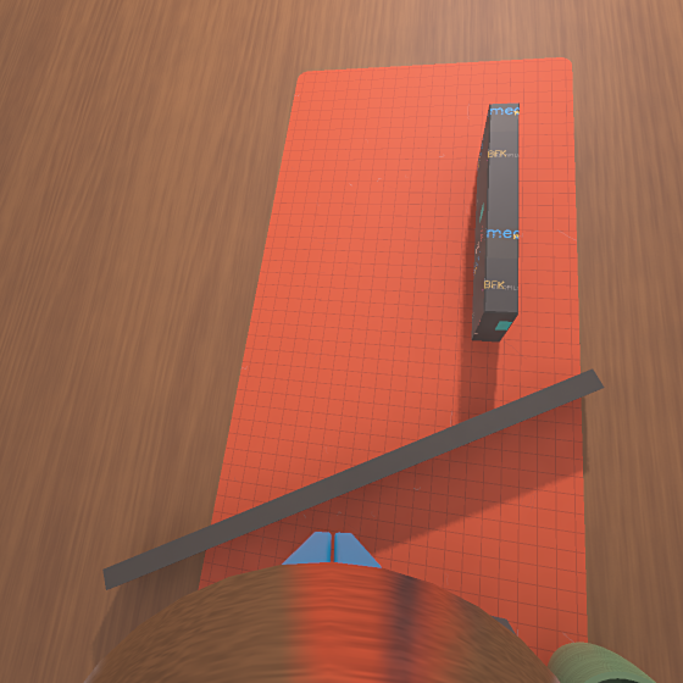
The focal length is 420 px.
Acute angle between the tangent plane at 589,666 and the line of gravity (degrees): 1
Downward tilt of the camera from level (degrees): 71
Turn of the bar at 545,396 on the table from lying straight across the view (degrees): 21
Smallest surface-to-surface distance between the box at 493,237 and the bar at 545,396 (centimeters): 3.5
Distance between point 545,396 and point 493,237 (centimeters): 8.5
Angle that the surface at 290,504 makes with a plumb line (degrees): 90
